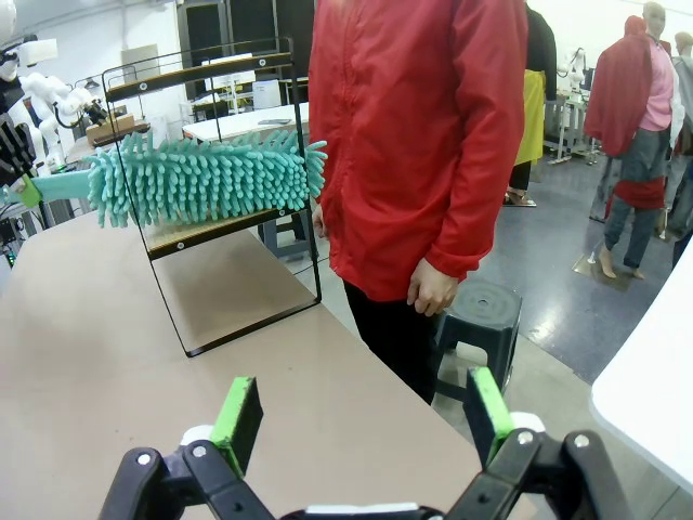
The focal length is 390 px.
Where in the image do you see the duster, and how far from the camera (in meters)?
(207, 174), 0.403 meters

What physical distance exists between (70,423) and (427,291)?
1.803 feet

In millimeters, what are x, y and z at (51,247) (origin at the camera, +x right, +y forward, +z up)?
(-772, 813, 58)

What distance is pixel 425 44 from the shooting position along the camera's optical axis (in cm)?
48.2

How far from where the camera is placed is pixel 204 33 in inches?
208.74

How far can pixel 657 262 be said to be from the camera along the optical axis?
2.102 metres

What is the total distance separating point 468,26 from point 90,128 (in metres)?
2.538

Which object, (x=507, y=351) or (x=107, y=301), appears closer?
(x=107, y=301)

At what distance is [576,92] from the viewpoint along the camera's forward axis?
378.7cm

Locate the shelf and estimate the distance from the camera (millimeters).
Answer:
[233,222], 441 millimeters

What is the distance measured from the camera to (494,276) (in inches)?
83.73

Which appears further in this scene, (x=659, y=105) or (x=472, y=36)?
(x=659, y=105)

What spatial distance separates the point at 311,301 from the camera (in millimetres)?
572

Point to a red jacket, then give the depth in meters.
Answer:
(417, 142), 0.558 meters

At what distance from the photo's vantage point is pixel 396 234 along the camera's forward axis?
2.070ft

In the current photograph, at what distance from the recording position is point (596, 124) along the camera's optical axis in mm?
1696

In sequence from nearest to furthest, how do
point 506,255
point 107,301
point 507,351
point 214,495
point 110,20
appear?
point 214,495 → point 107,301 → point 507,351 → point 506,255 → point 110,20

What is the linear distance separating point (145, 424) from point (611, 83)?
2.269m

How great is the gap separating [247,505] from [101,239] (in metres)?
0.947

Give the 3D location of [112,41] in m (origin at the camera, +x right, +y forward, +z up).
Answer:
(-3.461, 4.303, 3.365)
